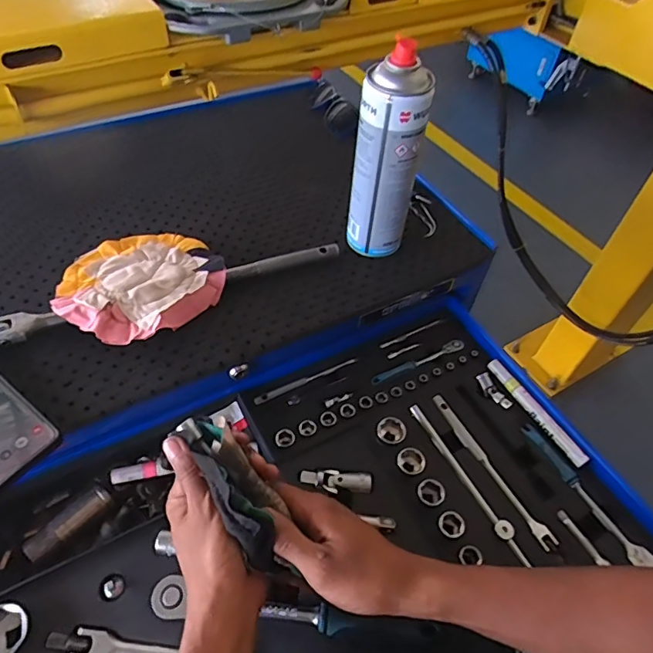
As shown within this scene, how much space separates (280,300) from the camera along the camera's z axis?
52.5cm

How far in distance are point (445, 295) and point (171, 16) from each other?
0.636m

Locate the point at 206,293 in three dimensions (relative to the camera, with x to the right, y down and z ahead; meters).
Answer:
(-0.121, -0.033, 0.499)

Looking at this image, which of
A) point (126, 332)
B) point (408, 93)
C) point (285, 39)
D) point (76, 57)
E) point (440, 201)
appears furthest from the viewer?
point (285, 39)

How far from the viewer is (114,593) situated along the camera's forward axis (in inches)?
16.57

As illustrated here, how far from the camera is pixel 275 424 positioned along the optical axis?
0.515 meters

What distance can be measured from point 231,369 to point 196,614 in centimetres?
21.4

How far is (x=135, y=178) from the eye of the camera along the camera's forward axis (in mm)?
629

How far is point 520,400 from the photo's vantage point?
0.557m

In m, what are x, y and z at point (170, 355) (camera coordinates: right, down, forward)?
(-0.151, 0.028, 0.476)

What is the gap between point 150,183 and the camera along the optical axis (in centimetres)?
62.2

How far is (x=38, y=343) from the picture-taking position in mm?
464

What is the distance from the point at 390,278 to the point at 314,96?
0.371 m

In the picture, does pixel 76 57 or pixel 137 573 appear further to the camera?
pixel 76 57

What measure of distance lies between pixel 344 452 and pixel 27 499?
32.1 centimetres

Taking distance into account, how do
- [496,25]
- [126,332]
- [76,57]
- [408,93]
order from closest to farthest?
[408,93] < [126,332] < [76,57] < [496,25]

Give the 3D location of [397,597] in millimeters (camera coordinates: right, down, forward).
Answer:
(52, 199, 364)

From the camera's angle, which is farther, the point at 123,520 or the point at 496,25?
the point at 496,25

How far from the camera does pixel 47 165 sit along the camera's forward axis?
2.110ft

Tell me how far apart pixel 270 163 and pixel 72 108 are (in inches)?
16.42

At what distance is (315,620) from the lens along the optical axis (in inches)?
16.22

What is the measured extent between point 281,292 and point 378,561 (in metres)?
0.281

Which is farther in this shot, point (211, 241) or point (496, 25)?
point (496, 25)
